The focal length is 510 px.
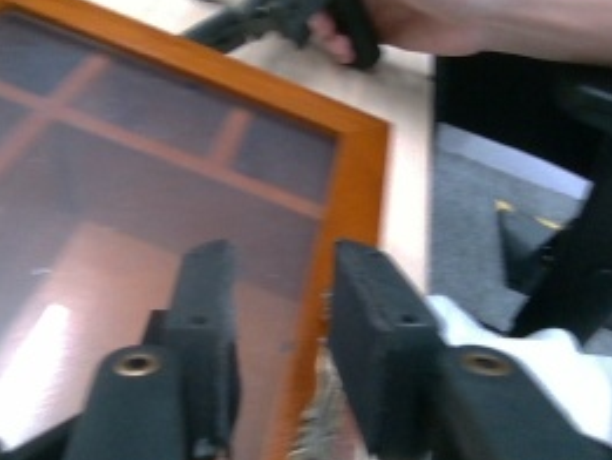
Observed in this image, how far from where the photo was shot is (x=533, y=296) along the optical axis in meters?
0.493

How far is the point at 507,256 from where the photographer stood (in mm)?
1318

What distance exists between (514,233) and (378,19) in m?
1.102

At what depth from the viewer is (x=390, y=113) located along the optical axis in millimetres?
387

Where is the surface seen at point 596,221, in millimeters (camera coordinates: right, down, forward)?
(213, -5, 413)

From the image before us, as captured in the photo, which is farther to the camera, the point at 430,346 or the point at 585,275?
the point at 585,275

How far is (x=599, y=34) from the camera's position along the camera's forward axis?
1.060ft

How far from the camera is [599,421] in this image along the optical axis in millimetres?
276

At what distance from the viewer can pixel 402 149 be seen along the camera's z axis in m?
0.362

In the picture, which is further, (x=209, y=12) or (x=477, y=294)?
(x=477, y=294)

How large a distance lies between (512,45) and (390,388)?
32.9cm

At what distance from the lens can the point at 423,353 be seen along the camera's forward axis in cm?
7.6

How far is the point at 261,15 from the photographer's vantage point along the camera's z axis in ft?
0.991

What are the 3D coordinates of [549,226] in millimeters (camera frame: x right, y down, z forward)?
(644, -7, 1471)

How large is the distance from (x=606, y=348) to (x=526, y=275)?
235 mm

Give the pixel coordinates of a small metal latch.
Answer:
[315,447]

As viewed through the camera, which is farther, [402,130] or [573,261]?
[573,261]

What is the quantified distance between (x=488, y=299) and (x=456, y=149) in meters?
0.522
